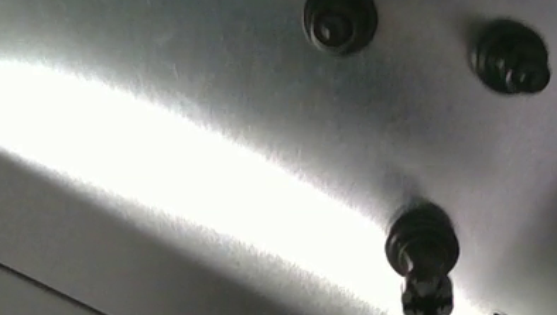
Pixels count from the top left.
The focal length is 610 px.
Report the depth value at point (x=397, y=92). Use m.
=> Approx. 0.135 m
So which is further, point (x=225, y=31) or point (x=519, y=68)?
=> Point (x=225, y=31)
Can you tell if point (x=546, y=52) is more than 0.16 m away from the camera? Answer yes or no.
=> No
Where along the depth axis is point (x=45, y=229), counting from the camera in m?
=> Approx. 0.161 m
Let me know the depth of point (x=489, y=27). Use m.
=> Approx. 0.127 m
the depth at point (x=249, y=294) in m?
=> Approx. 0.158 m
